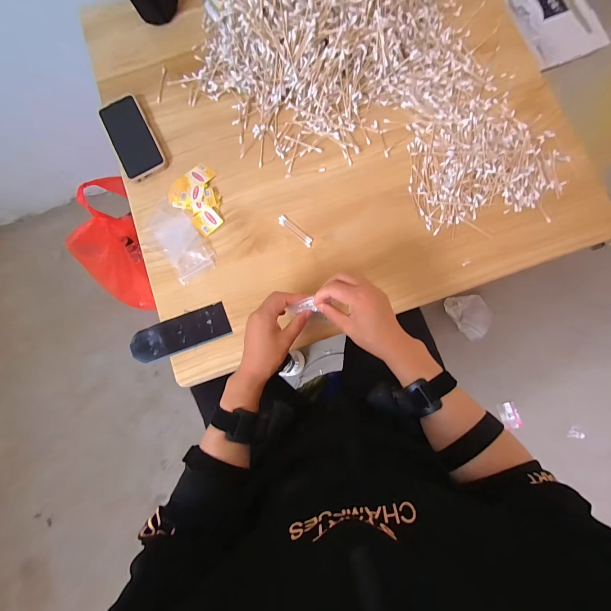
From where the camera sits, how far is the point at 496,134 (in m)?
0.504

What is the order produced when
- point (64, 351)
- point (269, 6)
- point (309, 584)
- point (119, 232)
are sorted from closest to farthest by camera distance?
1. point (309, 584)
2. point (269, 6)
3. point (119, 232)
4. point (64, 351)

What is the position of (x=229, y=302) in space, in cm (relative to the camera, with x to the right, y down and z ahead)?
(-13.0, -0.5, 49.3)

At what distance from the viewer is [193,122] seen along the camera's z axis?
54.8 cm

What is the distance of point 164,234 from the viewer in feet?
1.672

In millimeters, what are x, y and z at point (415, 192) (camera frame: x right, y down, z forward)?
(192, -197, 503)

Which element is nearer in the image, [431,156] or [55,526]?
[431,156]

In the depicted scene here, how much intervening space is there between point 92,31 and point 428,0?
2.153ft

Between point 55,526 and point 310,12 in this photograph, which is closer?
point 310,12

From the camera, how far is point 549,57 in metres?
0.588

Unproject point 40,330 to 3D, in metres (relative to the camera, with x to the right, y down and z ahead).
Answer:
(-1.211, 0.116, 1.318)

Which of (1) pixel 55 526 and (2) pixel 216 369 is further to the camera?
(1) pixel 55 526

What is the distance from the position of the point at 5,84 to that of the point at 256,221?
4.167ft

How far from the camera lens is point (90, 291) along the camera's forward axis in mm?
1098

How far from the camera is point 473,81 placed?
20.43 inches

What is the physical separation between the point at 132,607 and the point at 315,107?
69.5cm

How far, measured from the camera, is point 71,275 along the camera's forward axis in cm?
136.2

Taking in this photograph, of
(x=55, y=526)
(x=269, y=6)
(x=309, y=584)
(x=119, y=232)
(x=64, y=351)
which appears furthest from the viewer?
(x=64, y=351)

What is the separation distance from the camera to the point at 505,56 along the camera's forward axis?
52.5cm

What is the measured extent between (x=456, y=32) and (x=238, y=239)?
1.828 ft

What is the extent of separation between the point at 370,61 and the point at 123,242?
27.00 inches

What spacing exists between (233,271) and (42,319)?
1.374 meters

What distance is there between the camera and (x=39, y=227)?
1134mm
